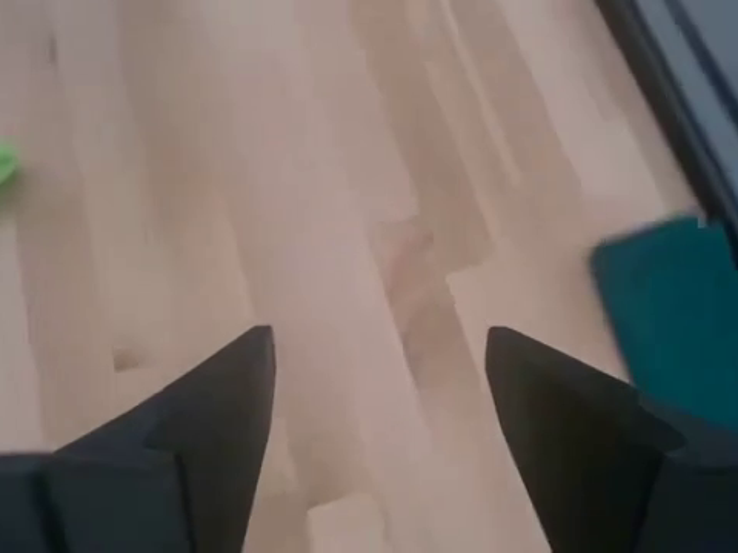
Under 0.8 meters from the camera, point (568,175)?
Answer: Yes
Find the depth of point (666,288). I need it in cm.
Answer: 40.1
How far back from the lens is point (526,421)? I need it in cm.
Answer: 9.0
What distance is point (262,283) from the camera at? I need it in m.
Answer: 0.347
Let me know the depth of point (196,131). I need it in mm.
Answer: 369
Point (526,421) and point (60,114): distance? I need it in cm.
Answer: 39.1
